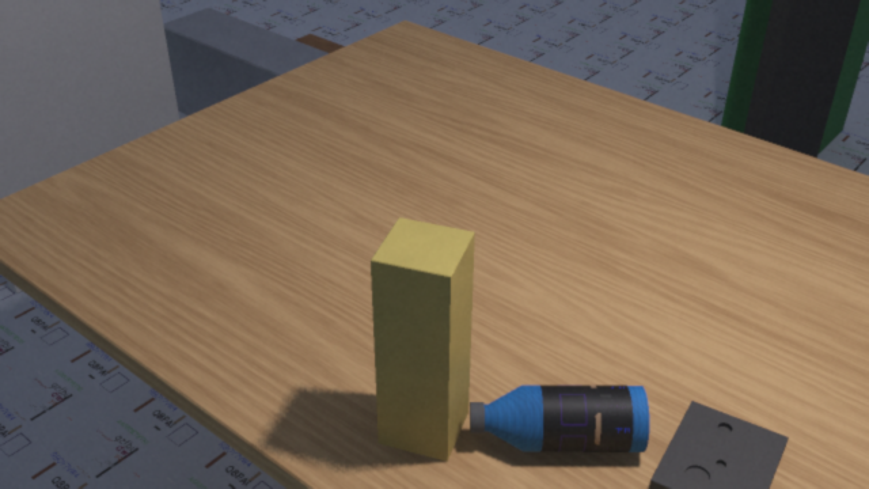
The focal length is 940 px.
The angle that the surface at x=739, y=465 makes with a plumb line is 90°.
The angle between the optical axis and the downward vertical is 55°.
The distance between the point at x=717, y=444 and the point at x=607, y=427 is 12 cm.
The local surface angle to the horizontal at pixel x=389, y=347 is 90°.
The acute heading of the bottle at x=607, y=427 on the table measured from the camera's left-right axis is 0°.
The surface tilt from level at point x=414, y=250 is 0°.
